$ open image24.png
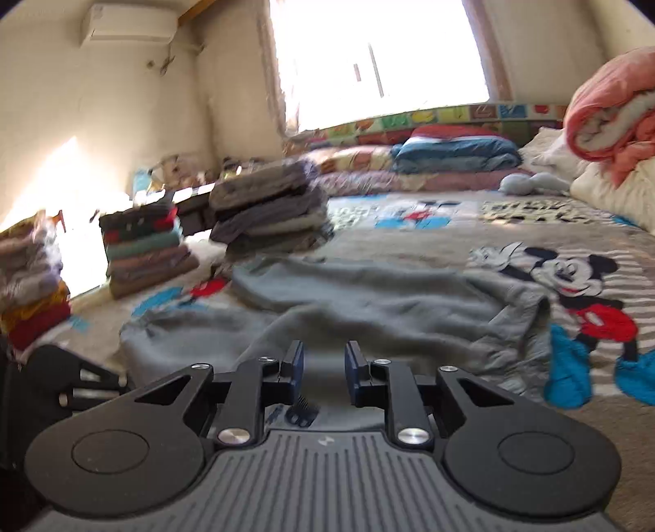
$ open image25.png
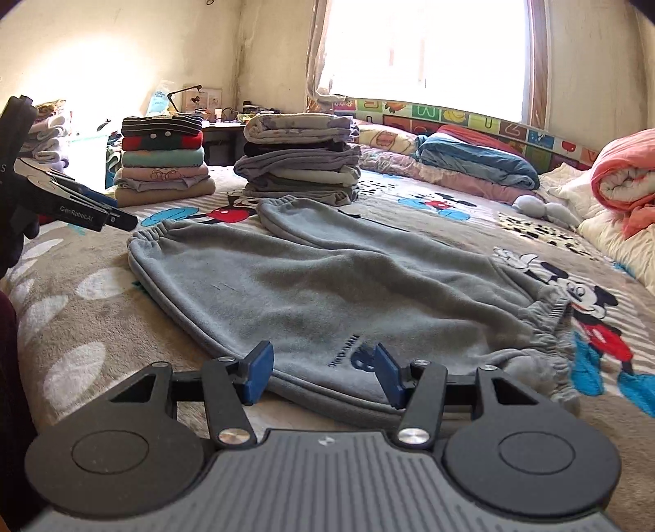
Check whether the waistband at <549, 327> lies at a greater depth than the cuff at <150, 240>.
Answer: no
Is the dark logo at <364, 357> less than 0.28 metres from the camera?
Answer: yes
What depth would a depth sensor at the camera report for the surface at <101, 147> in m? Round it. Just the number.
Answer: 1.1
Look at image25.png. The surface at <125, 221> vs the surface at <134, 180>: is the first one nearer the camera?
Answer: yes
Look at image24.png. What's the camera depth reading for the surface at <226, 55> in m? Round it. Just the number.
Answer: 1.8
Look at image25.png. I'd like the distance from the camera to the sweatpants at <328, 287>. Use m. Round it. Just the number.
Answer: 0.3
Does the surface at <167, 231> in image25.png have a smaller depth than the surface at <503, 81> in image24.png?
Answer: yes
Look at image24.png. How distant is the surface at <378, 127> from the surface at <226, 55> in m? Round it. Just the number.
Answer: 1.4
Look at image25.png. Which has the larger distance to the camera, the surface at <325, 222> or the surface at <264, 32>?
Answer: surface at <264, 32>
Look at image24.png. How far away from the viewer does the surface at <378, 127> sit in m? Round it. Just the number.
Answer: 1.4
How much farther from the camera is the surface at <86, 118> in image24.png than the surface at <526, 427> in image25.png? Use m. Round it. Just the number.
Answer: 1.3
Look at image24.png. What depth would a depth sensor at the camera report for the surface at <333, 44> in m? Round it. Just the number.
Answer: 1.5
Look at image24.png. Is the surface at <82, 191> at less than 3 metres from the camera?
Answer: yes
